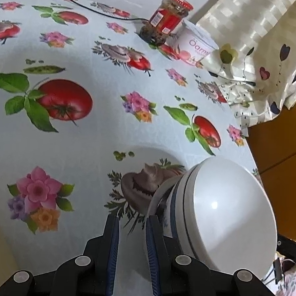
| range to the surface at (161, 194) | 168 millimeters |
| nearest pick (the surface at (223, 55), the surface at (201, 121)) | the surface at (201, 121) |
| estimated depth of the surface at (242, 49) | 562 millimeters |
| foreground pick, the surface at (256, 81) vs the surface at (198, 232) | the surface at (198, 232) |
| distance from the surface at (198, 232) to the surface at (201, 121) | 271 millimeters |
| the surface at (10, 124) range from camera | 161 millimeters |
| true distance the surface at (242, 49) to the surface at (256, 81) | 140 millimeters |
